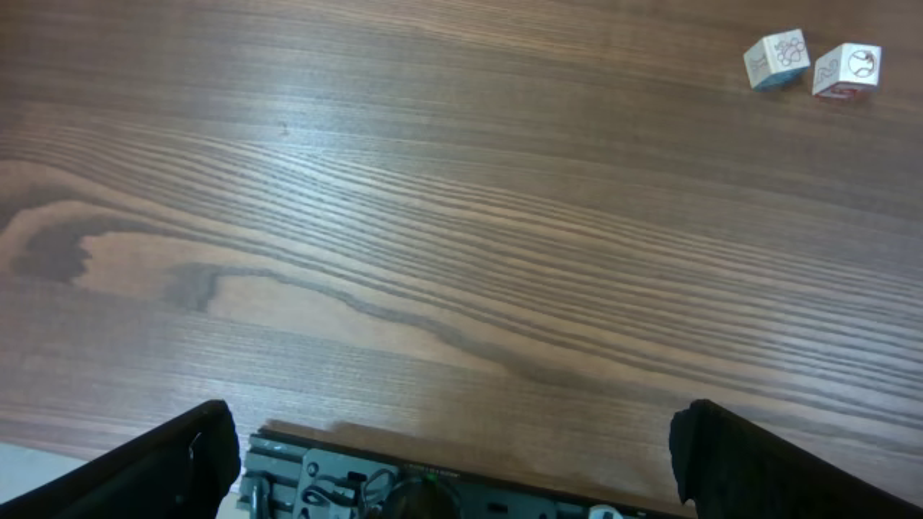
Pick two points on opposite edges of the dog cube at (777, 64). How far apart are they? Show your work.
Physical span ≈ 3.7 cm
Opposite edges: (770, 37), (783, 82)
Apparent span = √((783 − 770)² + (82 − 37)²) = 47 px
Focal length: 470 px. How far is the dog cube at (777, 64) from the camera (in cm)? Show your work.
Distance from the camera = focal length × physical span / apparent span = 470 × 3.7 / 47 = 37.0 cm
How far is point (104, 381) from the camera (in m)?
0.40
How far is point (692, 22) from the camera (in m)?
0.39
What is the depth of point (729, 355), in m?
0.38
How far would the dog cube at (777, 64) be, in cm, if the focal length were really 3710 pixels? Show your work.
Distance from the camera = focal length × physical span / apparent span = 3710 × 3.7 / 47 = 292.1 cm
